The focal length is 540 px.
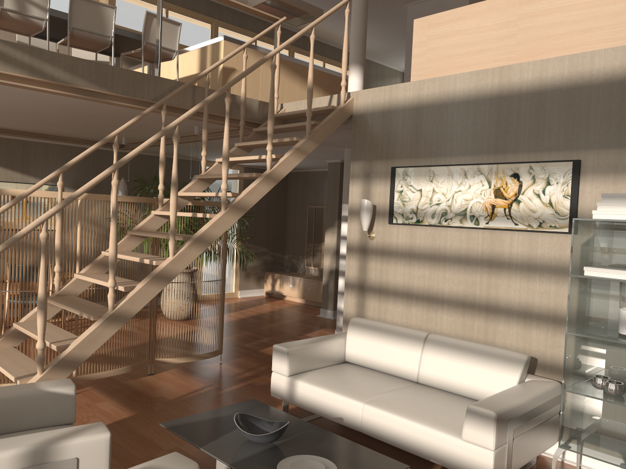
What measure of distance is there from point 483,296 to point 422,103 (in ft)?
5.34

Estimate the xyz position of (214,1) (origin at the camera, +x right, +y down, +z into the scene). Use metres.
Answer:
(-1.66, -3.92, 9.12)

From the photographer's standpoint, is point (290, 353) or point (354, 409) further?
point (290, 353)

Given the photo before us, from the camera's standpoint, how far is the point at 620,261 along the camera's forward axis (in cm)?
314

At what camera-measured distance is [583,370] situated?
3.23m

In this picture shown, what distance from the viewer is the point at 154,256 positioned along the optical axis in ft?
13.3

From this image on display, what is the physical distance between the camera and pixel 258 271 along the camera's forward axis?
1015 cm

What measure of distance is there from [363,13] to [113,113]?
3.23m

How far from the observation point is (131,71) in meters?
4.56

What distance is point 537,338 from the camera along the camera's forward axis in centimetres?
375

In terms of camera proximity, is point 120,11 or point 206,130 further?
point 120,11

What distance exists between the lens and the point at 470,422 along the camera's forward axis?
2.88m

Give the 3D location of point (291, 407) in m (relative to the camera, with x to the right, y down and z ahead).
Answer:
(-0.17, 1.39, 4.35)

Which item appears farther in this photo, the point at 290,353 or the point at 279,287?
the point at 279,287

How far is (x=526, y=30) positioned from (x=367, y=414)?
9.81 ft

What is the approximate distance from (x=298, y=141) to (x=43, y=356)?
2.55 meters

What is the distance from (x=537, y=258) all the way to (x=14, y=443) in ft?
10.6

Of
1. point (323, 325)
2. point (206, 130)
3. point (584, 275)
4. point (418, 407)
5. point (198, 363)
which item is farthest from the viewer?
point (323, 325)

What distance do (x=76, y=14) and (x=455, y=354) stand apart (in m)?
4.53

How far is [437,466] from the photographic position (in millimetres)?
3418

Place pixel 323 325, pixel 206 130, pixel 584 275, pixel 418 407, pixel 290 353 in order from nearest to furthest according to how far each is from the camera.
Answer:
1. pixel 584 275
2. pixel 418 407
3. pixel 290 353
4. pixel 206 130
5. pixel 323 325

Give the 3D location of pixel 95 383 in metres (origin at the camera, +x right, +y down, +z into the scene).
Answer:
(-1.89, 1.30, 4.72)

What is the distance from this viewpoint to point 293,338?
267 inches
